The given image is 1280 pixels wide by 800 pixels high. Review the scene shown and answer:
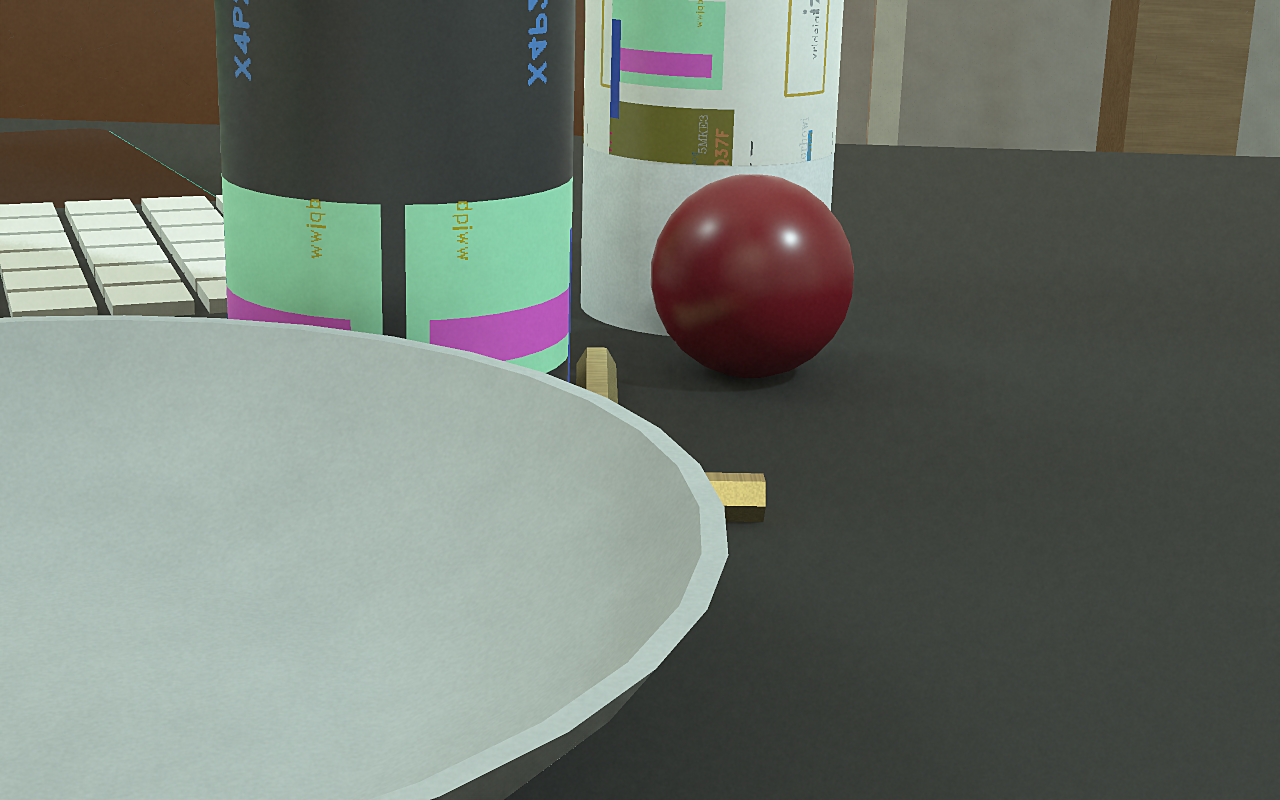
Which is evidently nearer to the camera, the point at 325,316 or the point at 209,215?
the point at 325,316

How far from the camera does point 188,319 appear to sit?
0.953 feet

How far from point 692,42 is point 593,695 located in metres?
0.249

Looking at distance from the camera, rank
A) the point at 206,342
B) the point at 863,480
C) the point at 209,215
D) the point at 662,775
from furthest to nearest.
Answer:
the point at 209,215
the point at 863,480
the point at 206,342
the point at 662,775

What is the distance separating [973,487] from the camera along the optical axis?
318 mm

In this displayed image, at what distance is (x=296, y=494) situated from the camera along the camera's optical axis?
0.888 ft

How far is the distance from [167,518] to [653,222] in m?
0.165

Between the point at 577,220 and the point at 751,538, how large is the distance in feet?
0.845

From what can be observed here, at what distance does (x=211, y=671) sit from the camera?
0.231m

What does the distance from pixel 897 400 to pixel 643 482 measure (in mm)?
145

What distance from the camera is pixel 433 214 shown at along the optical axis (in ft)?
0.956

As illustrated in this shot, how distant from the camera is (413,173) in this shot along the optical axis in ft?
0.947

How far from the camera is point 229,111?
0.300 meters

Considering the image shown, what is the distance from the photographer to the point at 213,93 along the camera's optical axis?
12.368 ft

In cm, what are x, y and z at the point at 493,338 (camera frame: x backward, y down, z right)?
(-30.3, -1.0, -2.5)

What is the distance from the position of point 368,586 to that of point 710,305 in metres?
0.128

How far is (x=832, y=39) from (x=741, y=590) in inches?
6.95

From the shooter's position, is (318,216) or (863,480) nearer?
(318,216)

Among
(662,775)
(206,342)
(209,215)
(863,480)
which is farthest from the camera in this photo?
(209,215)

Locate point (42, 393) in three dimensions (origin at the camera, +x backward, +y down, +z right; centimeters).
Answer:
(-28.3, -0.1, -9.5)

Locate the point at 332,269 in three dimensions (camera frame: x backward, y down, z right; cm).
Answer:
(-29.4, -2.1, -5.1)

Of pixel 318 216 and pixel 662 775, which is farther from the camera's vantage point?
pixel 318 216

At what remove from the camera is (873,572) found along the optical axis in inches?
11.00
